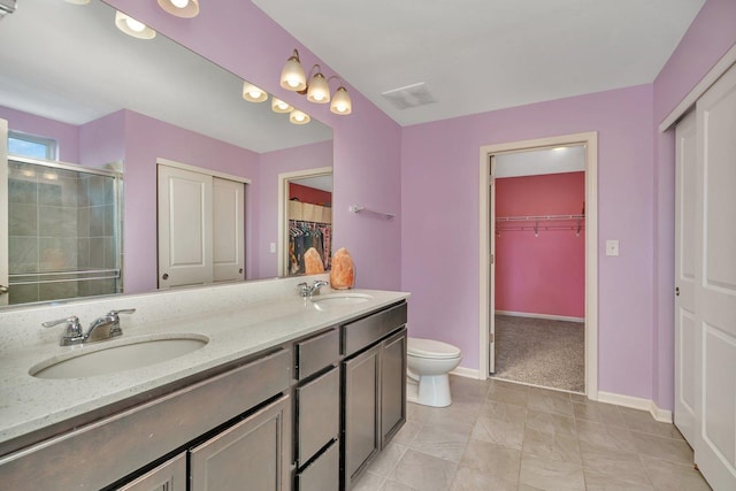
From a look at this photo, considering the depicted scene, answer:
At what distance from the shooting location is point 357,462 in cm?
150

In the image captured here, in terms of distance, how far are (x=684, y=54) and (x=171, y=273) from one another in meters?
2.86

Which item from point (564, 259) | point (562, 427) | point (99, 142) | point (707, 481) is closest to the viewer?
point (99, 142)

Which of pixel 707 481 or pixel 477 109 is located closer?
pixel 707 481

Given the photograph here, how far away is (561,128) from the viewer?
2672 mm

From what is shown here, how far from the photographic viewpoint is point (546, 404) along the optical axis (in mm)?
2451

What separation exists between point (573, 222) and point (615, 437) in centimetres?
367

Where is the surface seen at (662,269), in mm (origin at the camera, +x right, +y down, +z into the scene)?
(1983, 162, 2221)

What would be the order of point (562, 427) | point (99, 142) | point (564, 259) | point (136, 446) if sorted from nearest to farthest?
point (136, 446) < point (99, 142) < point (562, 427) < point (564, 259)

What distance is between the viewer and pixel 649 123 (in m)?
2.39

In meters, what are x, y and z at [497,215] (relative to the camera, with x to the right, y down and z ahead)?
(2.15, -0.50, 5.48)

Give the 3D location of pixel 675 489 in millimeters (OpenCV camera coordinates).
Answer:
(1479, 1172, 1588)

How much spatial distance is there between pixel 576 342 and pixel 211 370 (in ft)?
14.3

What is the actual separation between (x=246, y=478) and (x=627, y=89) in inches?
129

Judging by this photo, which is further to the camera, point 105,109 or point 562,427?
point 562,427

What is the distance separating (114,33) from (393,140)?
2.32m

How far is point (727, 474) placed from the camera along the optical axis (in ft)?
4.59

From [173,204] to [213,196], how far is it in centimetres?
20

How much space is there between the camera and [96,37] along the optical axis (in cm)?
111

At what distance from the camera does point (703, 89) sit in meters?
1.61

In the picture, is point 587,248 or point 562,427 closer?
point 562,427

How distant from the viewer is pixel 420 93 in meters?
2.59

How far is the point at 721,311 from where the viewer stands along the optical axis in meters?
1.47
